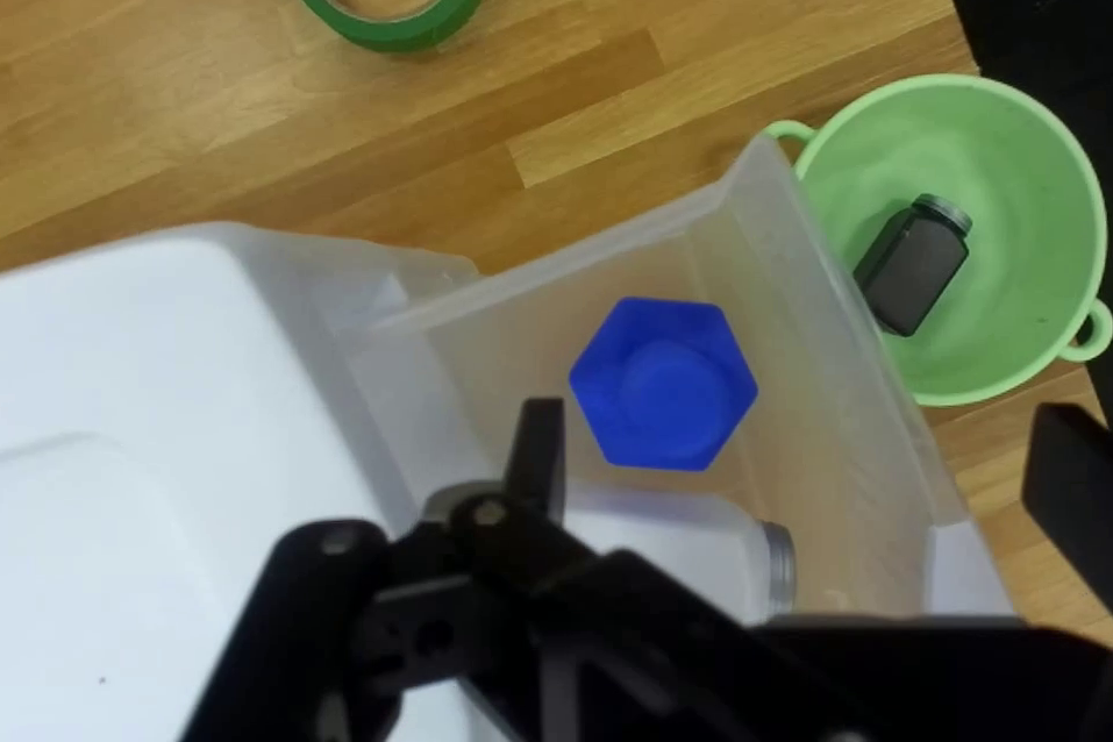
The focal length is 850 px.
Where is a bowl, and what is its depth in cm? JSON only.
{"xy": [1025, 252], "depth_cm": 45.2}
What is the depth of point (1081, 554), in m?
0.141
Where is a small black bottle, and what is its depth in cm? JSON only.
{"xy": [910, 266], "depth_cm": 42.3}
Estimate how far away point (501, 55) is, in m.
0.451
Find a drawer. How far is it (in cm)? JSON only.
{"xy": [855, 476], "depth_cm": 20.4}
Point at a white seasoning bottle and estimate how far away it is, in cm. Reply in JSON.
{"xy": [675, 537], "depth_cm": 19.6}
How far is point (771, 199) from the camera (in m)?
0.174
